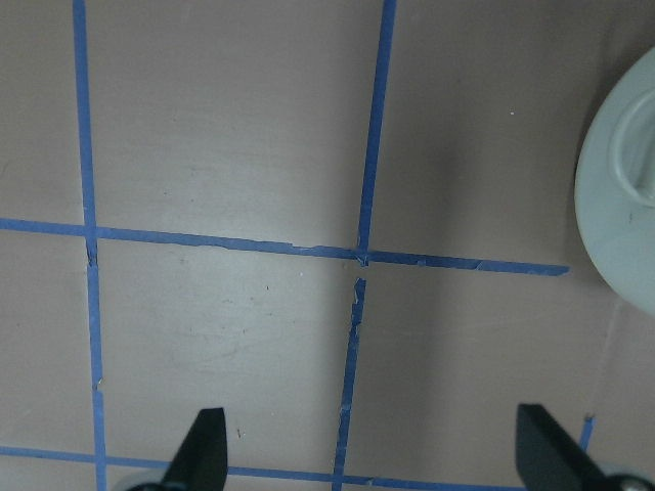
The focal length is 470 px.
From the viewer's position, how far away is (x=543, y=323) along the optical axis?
42.0 centimetres

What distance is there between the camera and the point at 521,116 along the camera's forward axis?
395 mm

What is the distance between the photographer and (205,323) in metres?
0.421

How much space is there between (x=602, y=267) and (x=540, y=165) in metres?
0.097

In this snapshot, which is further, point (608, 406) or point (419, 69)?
point (608, 406)

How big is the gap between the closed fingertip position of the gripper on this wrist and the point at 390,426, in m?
0.297

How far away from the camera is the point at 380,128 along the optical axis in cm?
39.7

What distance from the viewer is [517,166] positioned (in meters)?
0.401

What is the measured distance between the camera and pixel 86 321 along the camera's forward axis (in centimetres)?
42.2

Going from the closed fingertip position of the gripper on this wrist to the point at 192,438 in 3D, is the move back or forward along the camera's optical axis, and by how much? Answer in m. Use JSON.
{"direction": "back", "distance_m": 0.034}

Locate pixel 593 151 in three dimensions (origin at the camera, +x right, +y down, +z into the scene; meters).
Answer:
(0.206, -0.075, 0.372)

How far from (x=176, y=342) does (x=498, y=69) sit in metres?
0.362

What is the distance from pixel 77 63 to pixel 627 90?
17.17 inches

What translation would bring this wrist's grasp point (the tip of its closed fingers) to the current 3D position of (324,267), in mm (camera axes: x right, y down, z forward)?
(-17, -40, 254)

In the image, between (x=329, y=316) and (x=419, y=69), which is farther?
(x=329, y=316)

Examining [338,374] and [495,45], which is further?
[338,374]

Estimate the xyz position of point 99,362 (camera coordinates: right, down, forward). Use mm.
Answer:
(-208, 104, 427)

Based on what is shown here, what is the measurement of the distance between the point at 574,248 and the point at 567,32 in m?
0.179

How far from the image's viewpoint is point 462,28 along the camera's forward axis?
38.5cm

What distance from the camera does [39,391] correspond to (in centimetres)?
43.1

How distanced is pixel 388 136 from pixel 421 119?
1.20 inches

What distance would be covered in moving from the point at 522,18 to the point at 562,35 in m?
0.036

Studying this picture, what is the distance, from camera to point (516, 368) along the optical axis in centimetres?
42.6

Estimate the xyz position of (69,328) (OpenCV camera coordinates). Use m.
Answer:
(-0.233, 0.073, 0.423)

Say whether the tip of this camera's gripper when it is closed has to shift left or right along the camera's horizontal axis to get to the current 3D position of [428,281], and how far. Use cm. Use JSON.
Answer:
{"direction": "right", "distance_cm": 7.3}
